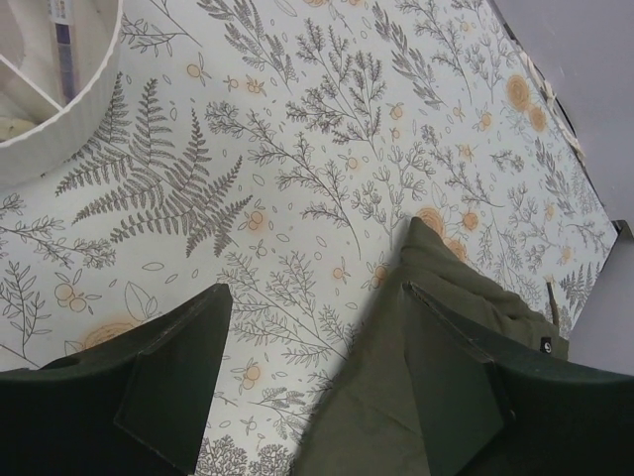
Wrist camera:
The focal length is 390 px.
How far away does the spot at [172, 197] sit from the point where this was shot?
249 millimeters
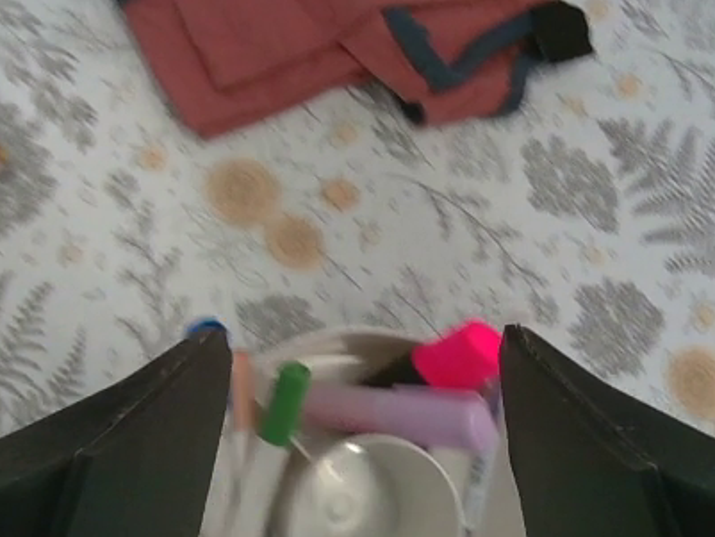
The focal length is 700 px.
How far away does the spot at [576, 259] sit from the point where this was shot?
415 millimeters
